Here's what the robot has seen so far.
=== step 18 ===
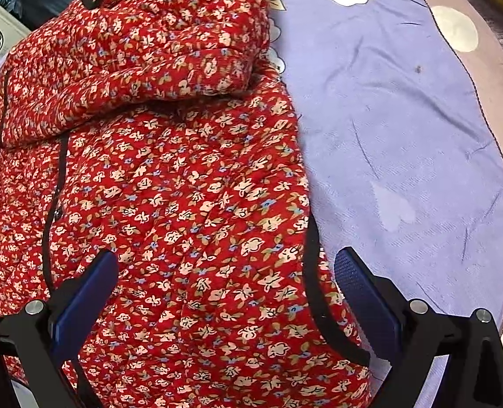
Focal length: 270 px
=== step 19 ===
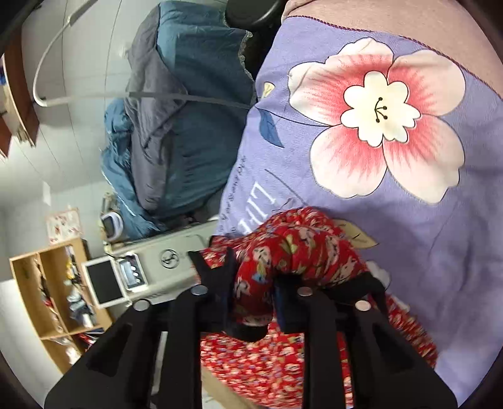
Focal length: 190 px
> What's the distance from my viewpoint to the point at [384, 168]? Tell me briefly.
4.0 inches from the camera.
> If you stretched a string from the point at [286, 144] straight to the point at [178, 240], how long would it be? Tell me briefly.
Approximately 47.4 inches.
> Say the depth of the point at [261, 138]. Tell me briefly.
About 7.4 inches.
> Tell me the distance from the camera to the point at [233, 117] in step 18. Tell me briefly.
Its depth is about 7.6 inches.
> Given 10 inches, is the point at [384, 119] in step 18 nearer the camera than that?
Yes.
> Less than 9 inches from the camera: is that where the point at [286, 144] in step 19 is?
Yes.
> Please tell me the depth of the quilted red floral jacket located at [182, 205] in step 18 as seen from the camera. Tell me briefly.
Depth: 7.8 inches.
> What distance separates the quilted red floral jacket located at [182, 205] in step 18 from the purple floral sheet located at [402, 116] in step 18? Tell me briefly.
7.6 inches or so.
